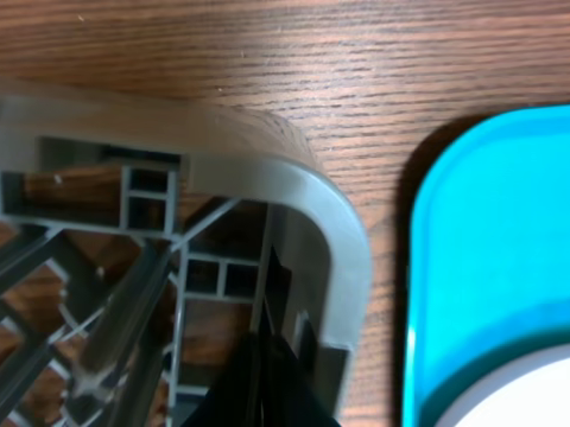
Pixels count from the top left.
By my estimate, the spot at pixel (234, 292) is 0.18 metres from the camera.
The spot at pixel (336, 271) is at a depth of 0.08 metres.
The distance from the camera to the spot at pixel (279, 96) comes out to 0.17 metres.
The distance from the camera to the spot at pixel (544, 32) is 0.17 metres.
Along the camera's viewing axis, the spot at pixel (500, 135) is 0.18 metres out.
Relative to the camera, the spot at pixel (349, 112) sits at a depth of 0.18 metres.
